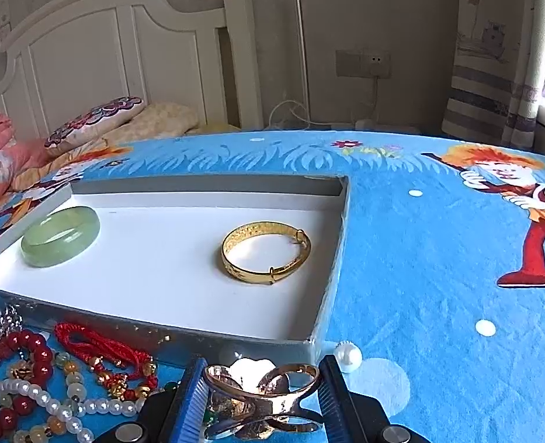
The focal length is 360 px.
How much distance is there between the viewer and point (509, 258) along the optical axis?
0.220 m

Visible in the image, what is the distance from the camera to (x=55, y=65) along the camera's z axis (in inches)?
50.59

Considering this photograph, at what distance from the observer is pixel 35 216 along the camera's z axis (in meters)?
0.304

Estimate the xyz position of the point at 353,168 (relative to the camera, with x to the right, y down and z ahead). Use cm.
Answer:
(8.6, -5.8, 37.8)

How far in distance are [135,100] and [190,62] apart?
0.232m

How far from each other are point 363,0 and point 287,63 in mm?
338

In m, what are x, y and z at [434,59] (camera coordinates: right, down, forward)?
(0.512, -0.538, 0.994)

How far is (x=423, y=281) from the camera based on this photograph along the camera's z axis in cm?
20.7

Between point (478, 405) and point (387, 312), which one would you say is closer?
point (478, 405)

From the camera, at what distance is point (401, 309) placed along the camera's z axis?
0.189 m

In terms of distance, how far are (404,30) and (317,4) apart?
0.931 ft

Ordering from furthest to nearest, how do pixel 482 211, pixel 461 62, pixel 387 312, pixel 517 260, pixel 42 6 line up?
pixel 42 6, pixel 461 62, pixel 482 211, pixel 517 260, pixel 387 312

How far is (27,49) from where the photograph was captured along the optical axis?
1.270 m

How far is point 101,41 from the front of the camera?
1.194 meters

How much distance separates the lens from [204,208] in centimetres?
31.4

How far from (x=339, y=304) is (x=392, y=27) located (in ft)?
3.581

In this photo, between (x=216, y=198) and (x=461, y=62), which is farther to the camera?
(x=461, y=62)

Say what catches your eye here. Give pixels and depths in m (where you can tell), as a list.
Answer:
- rose-gold ring-like ornament [263,397]
- white-lined grey box [142,324]: 0.155 m
- gold bangle [266,252]
- loose pearl [348,356]: 0.153 m
- blue cartoon blanket [493,359]: 0.148 m
- green jade bangle [60,236]
